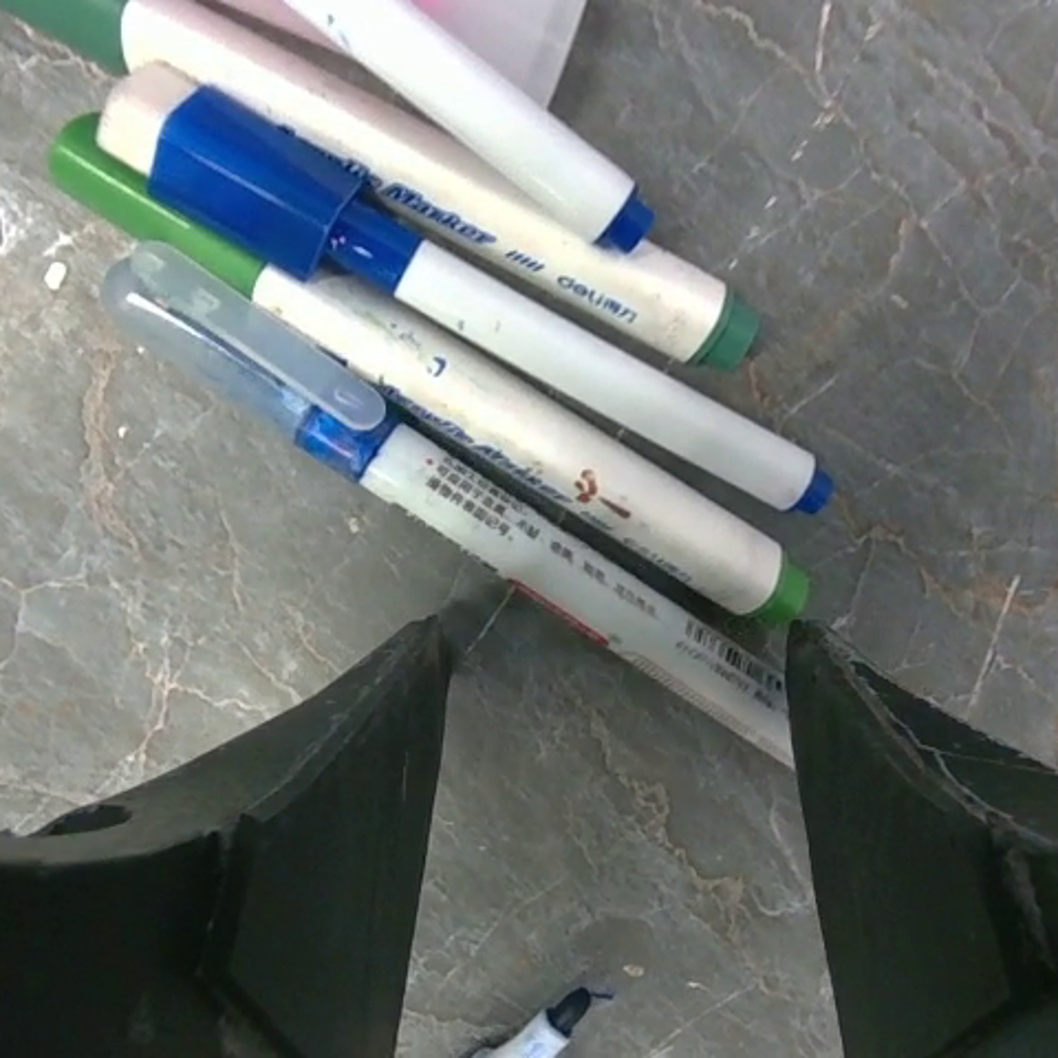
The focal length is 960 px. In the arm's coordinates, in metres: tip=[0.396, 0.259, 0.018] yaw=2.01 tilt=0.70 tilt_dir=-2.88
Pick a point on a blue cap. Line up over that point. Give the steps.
Blue cap: at (629, 225)
Where the gripper would land: (617, 639)
Offset right in the picture ≈ 0.001 m
Offset up in the picture ≈ 0.060 m
Picture right, in the arm's axes = (cos(yaw), sin(yaw)) = (cos(2.01), sin(2.01)) = (-0.425, 0.905)
Picture up, in the arm's axes = (-sin(yaw), cos(yaw)) = (-0.905, -0.425)
Move = offset right · picture right + offset up · picture up = 0.001 · (-0.425, 0.905) + 0.060 · (-0.905, -0.425) = (-0.055, -0.025) m
Goal = tip + move = (0.396, 0.259) + (-0.055, -0.025) = (0.341, 0.234) m
Length of the move = √((-0.055)² + (-0.025)²) = 0.060 m
Lined up to begin with (within 0.02 m)? 0.060 ≥ 0.02, so no
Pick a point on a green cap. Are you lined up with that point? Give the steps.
Green cap: at (91, 175)
Where the gripper would land: (617, 639)
Offset right in the picture ≈ -0.069 m
Offset up in the picture ≈ 0.067 m
Picture right, in the arm's axes = (cos(yaw), sin(yaw)) = (cos(2.01), sin(2.01)) = (-0.425, 0.905)
Picture up, in the arm's axes = (-sin(yaw), cos(yaw)) = (-0.905, -0.425)
Move = offset right · picture right + offset up · picture up = -0.069 · (-0.425, 0.905) + 0.067 · (-0.905, -0.425) = (-0.031, -0.091) m
Goal = tip + move = (0.396, 0.259) + (-0.031, -0.091) = (0.365, 0.168) m
Length of the move = √((-0.031)² + (-0.091)²) = 0.096 m
Lined up (within 0.02 m)? 0.096 ≥ 0.02, so no
